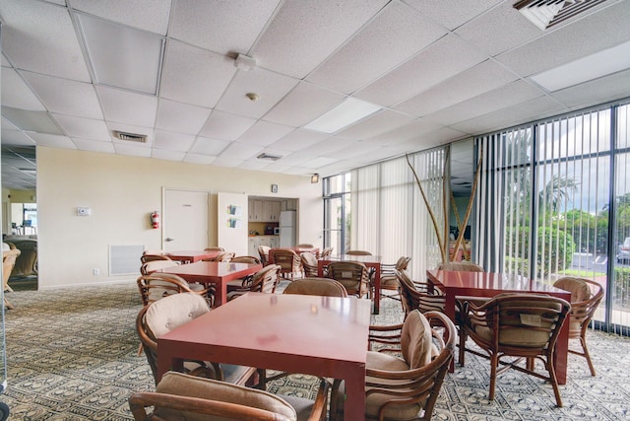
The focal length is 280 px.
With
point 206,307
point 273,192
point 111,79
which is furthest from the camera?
point 273,192

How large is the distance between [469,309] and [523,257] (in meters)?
2.27

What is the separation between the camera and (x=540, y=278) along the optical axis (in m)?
3.85

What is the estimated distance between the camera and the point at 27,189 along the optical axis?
1020 centimetres

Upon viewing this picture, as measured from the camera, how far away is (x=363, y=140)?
506cm

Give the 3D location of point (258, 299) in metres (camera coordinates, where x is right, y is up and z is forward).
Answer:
(-0.41, -0.63, 1.99)

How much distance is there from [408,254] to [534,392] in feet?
12.1

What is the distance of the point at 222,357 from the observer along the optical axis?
1203mm

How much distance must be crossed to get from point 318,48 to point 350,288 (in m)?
2.91

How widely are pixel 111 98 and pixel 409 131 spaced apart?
4173mm

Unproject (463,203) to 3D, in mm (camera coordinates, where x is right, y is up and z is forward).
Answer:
(3842, 179, 7223)

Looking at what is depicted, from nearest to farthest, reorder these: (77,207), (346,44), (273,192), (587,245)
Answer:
(346,44)
(587,245)
(77,207)
(273,192)

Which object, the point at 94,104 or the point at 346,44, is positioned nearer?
the point at 346,44

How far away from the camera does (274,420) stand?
0.74 m

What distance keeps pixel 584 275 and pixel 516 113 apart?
223cm

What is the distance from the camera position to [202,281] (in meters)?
2.78

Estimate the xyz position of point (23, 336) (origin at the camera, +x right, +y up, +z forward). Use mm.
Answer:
(-3408, -1471, 3252)

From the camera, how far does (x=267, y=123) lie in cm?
423

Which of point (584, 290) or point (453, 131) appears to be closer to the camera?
point (584, 290)

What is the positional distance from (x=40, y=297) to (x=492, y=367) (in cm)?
690

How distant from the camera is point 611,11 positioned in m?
1.96

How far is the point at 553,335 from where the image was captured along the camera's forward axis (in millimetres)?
2043

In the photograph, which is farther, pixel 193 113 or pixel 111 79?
pixel 193 113
